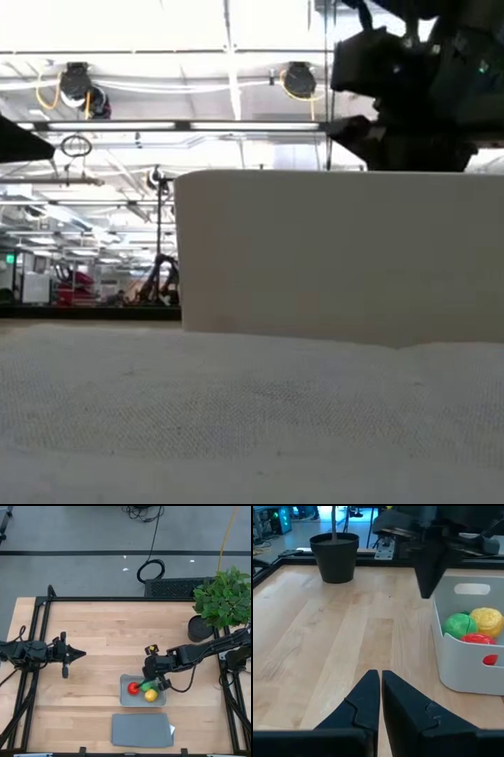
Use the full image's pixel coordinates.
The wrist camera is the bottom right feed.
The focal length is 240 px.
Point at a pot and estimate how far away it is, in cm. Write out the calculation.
Position in the image: (334, 556)
Edges: (334, 529), (334, 582)
Size in pixels = 582 - 529 = 53 px
Actual size ≈ 13.0 cm
Depth = focal length × actual size / size in pixels = 240 × 13.0 / 53 = 58.9 cm
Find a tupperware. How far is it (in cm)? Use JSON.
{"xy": [457, 665], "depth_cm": 27.1}
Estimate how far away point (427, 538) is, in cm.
31.2
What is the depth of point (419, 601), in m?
0.505
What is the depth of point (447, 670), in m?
0.286
